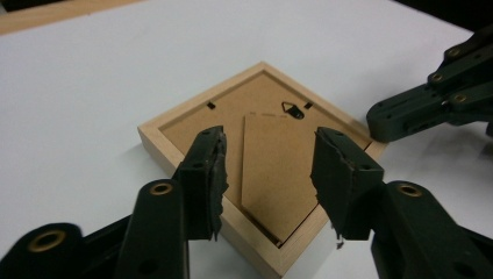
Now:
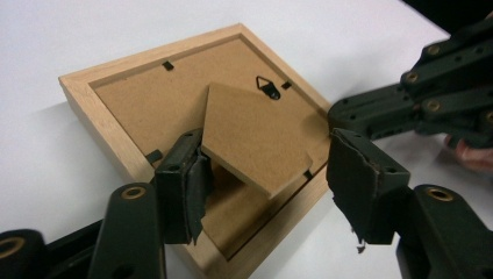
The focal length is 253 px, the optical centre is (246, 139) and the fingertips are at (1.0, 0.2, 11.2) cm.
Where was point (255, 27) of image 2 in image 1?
[278, 62]
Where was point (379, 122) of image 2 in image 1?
[413, 118]
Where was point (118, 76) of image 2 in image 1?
[176, 119]
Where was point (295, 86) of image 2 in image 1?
[316, 105]
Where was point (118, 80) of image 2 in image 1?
[177, 123]
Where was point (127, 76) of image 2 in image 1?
[183, 118]
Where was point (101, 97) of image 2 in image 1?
[168, 136]
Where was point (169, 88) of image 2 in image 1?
[214, 123]
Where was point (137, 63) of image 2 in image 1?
[189, 107]
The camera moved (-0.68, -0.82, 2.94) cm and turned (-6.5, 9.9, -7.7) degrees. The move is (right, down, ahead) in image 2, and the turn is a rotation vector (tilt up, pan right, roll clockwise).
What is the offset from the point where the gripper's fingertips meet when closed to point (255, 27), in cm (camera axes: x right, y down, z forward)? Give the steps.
In image 1: (278, 62)
Lens distortion: small
Corrected for the turn = (278, 62) rotated by (6.5, -9.9, 7.7) degrees = (247, 33)
Disparity in x = 247 - 255 = -8 px, too small to triangulate
Estimated depth: about 23.8 cm
Right of the camera = (x - centre x) * depth / focal length = (255 - 246) * 23.8 / 253 = 0.8 cm
Down from the camera = (y - centre y) * depth / focal length = (27 - 139) * 23.8 / 253 = -10.5 cm
Offset = (right, down, depth) - fingertips = (0.8, -10.5, 23.8) - (1.0, 0.2, 11.2) = (-0.2, -10.7, 12.6) cm
Between the fingers? no
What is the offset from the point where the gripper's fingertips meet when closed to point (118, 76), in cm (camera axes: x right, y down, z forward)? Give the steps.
In image 1: (176, 119)
Lens distortion: small, but the parallax is too slight for a reliable depth
Estimated depth: about 12.8 cm
Right of the camera = (x - centre x) * depth / focal length = (118 - 246) * 12.8 / 253 = -6.5 cm
Down from the camera = (y - centre y) * depth / focal length = (76 - 139) * 12.8 / 253 = -3.2 cm
Offset = (right, down, depth) - fingertips = (-6.5, -3.2, 12.8) - (1.0, 0.2, 11.2) = (-7.5, -3.4, 1.6) cm
Between the fingers? no
